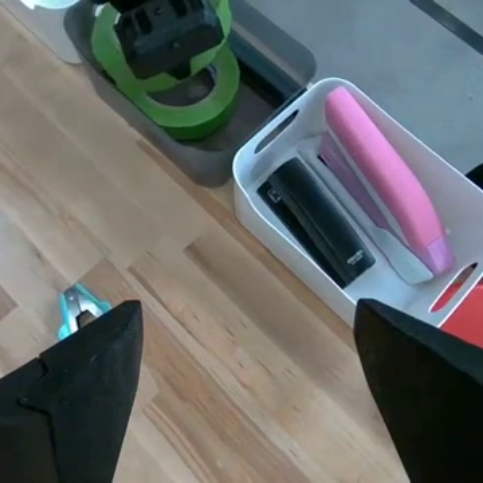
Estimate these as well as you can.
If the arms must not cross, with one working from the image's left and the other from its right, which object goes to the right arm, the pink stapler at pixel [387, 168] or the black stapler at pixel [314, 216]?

the pink stapler

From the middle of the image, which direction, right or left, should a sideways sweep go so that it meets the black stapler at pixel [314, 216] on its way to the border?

right

